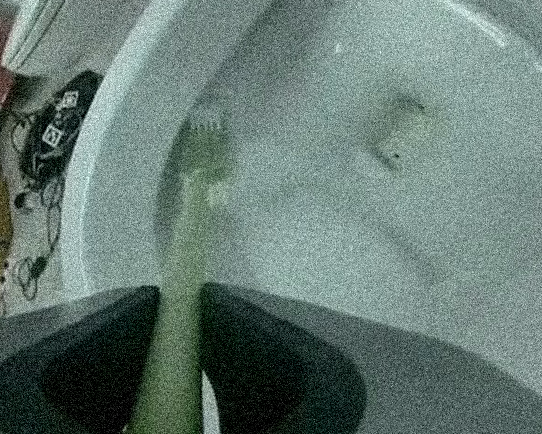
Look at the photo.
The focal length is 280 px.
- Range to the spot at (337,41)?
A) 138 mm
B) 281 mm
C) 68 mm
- B)
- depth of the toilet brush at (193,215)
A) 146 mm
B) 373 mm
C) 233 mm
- A)
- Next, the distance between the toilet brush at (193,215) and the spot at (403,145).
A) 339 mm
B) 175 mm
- A)
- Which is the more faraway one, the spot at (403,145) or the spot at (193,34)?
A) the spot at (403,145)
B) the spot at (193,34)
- A)
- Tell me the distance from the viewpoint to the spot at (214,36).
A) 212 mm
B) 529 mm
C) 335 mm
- A)
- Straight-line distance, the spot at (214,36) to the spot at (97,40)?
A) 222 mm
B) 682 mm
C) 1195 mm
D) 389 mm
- B)
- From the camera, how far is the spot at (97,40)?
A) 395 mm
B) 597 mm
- B)
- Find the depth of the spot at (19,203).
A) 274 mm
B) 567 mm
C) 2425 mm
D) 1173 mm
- D)
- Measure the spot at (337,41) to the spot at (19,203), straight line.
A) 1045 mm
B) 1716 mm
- B)
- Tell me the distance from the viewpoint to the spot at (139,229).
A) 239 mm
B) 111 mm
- A)
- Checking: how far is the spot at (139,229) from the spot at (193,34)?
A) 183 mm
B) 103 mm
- A)
